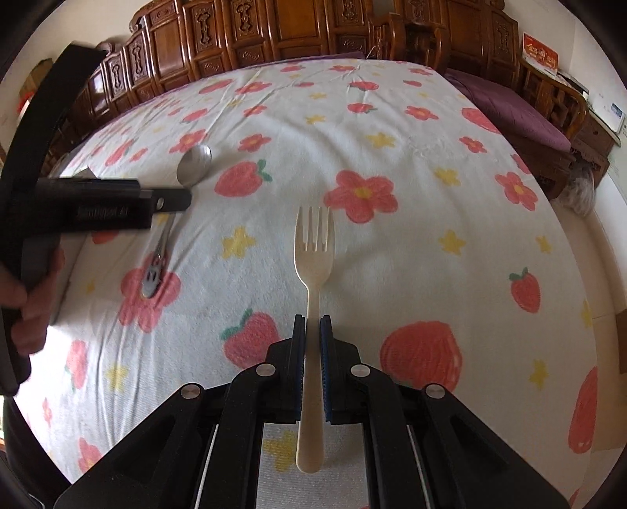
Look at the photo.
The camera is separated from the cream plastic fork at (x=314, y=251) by 14.8 centimetres.
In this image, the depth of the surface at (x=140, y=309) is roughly 14.6 centimetres.
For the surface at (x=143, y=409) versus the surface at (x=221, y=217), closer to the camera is the surface at (x=143, y=409).
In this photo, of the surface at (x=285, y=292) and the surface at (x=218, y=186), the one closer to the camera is the surface at (x=285, y=292).
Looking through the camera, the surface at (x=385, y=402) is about 6.0 centimetres away.
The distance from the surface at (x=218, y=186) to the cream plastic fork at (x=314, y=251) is 11.8 centimetres.
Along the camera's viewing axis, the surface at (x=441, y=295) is 13.1 centimetres out.
